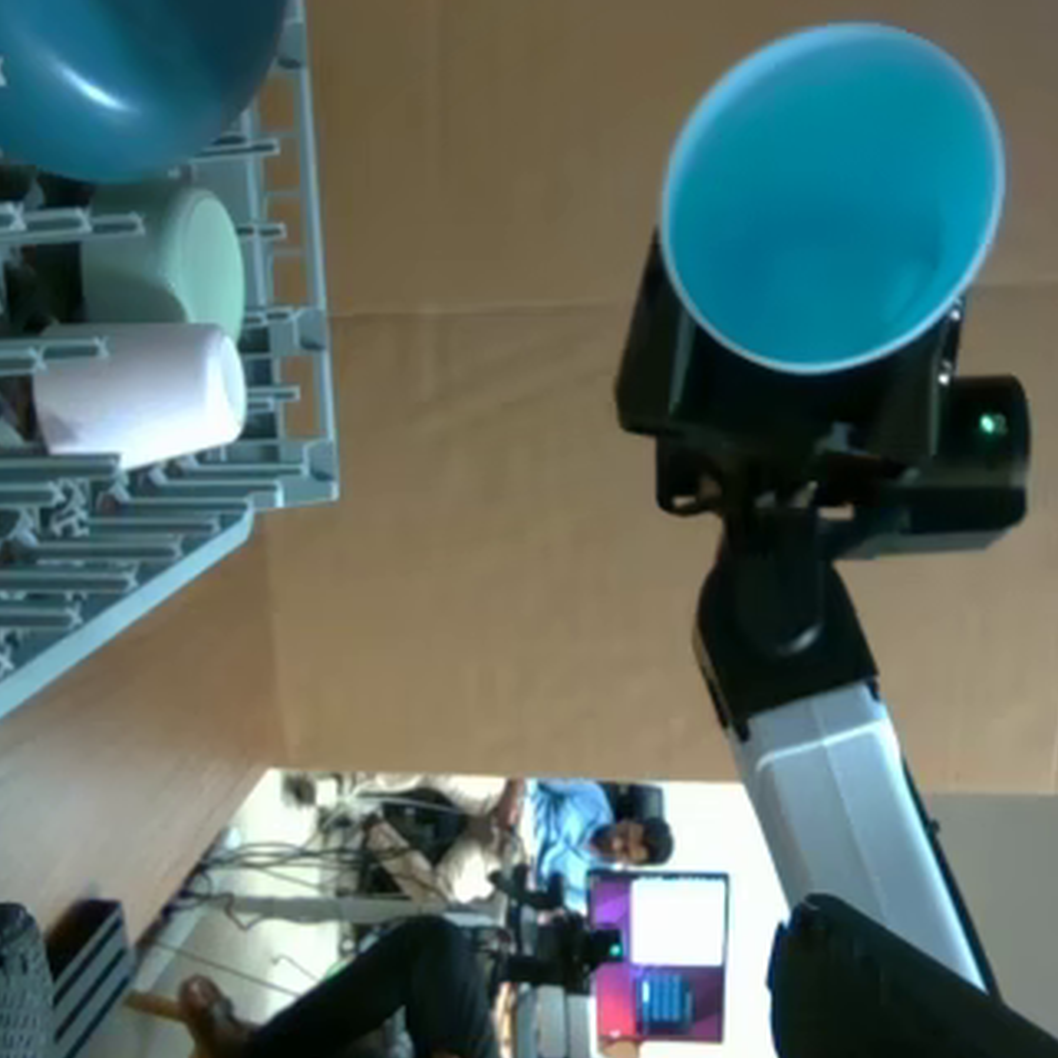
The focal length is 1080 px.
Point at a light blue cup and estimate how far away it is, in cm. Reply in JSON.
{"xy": [835, 189], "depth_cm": 27.7}
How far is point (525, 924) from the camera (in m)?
2.362
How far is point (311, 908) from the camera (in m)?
3.046
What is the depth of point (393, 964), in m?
2.031
